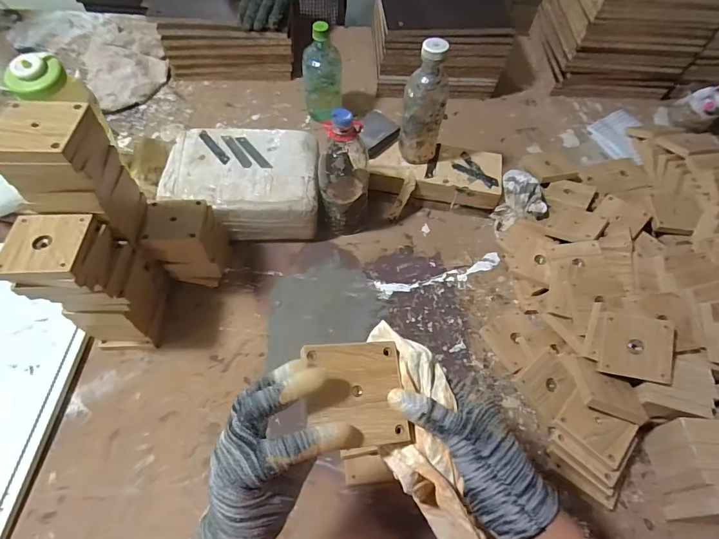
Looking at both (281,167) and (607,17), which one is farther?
(607,17)

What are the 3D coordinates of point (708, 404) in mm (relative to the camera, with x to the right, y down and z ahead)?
(460, 178, 528)

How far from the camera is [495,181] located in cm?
76.2

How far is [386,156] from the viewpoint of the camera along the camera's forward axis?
78.2cm

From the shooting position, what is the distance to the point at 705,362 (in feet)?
1.850

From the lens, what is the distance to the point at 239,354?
2.049ft

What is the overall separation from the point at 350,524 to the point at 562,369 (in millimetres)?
370

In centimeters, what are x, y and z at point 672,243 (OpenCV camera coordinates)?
(59.3, -4.9, 75.9)

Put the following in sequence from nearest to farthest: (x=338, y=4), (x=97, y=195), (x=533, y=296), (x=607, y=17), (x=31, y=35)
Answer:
(x=97, y=195), (x=533, y=296), (x=607, y=17), (x=31, y=35), (x=338, y=4)

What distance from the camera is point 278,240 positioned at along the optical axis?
2.439 ft

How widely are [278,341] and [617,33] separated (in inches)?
39.15

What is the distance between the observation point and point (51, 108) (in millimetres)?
438

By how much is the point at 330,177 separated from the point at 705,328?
58.7 cm

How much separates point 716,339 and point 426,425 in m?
0.505

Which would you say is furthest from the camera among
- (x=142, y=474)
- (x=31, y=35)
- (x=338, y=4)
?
(x=338, y=4)

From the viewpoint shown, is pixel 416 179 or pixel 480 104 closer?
pixel 416 179

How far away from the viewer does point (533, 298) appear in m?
0.686

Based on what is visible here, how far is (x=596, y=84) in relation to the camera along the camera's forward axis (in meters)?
1.000

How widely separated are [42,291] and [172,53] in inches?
26.51

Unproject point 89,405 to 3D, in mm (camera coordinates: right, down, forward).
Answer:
(-379, 192, 562)

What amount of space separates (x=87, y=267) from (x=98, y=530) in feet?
1.023

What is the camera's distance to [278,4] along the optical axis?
34.61 inches

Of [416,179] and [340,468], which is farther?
[416,179]
